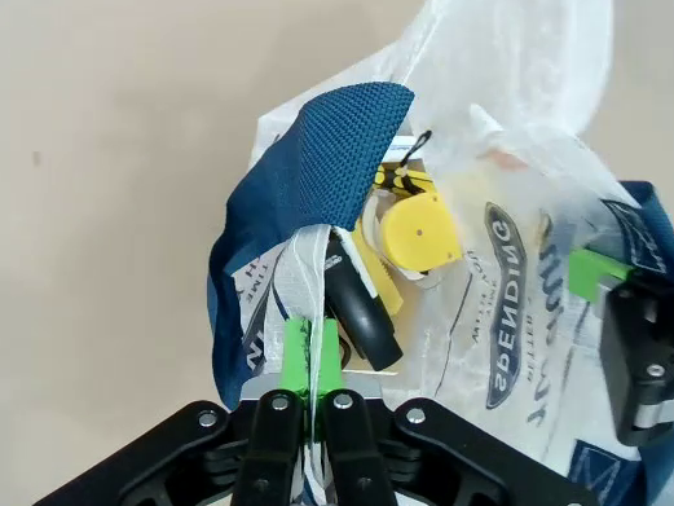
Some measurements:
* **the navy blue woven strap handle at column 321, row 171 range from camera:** 0.126 metres
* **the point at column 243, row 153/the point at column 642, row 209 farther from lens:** The point at column 243, row 153
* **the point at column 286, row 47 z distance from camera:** 0.369 metres
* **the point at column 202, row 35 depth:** 0.349 metres
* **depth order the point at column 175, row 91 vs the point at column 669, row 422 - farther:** The point at column 175, row 91
